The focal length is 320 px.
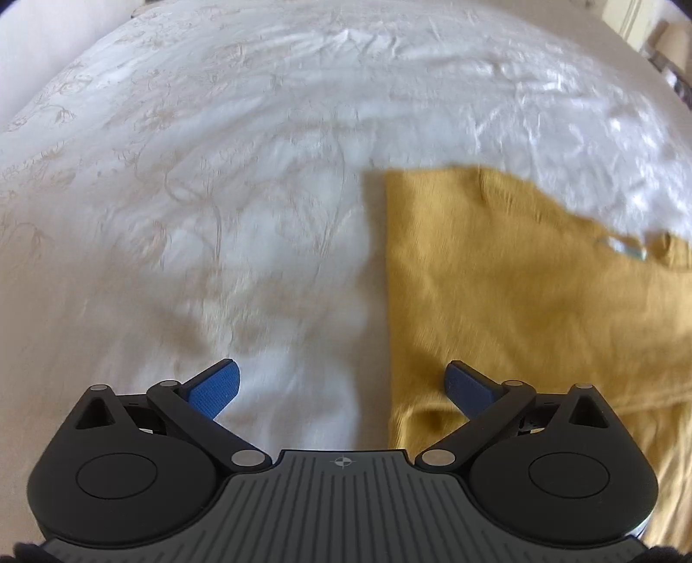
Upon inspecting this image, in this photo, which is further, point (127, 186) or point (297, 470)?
point (127, 186)

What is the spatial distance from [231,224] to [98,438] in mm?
149

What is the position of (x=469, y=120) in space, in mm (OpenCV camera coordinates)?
(114, -152, 247)

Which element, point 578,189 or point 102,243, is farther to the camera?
point 578,189

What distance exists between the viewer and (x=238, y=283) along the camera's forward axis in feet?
0.552

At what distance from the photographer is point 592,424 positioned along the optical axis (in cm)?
6.6

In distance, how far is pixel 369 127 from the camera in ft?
0.754

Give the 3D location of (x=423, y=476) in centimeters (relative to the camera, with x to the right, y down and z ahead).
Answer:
(1.6, 3.7, 5.5)

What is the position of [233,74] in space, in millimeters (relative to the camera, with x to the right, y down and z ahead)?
(-119, -231, 276)

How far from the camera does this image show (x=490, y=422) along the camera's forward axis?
72mm

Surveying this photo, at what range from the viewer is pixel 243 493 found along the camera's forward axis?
0.162 ft

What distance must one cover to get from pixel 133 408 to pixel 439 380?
134 millimetres

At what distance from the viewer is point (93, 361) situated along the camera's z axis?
0.144m

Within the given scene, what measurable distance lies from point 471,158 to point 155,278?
0.778 ft

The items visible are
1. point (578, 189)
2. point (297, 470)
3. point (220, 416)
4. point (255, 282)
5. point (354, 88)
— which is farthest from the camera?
point (354, 88)

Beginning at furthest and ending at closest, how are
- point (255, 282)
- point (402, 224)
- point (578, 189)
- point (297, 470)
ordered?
point (578, 189), point (402, 224), point (255, 282), point (297, 470)

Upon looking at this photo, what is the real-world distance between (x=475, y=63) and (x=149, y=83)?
41.9cm

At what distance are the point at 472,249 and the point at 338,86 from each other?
0.198 m

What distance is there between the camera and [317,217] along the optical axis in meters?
0.191

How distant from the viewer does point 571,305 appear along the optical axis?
17.0cm

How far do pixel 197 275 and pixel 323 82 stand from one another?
0.727 ft

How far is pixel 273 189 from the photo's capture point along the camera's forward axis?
0.197 meters

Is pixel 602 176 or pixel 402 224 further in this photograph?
pixel 602 176
